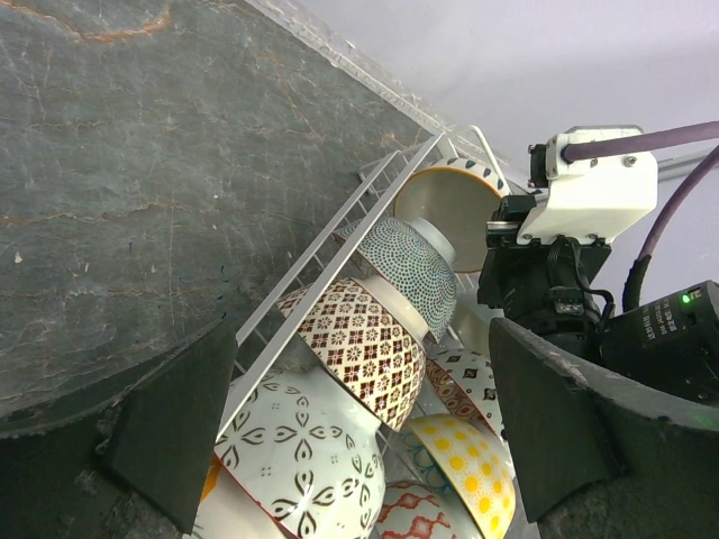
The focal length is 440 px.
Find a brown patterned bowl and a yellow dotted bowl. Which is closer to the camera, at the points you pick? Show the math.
Brown patterned bowl: pixel (367, 345), depth ≈ 24.4 cm
Yellow dotted bowl: pixel (478, 472), depth ≈ 30.6 cm
Comparison: 24.4 < 30.6
Closer to the camera: brown patterned bowl
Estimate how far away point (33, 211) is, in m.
0.245
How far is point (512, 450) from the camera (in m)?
0.123
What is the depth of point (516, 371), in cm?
11.9
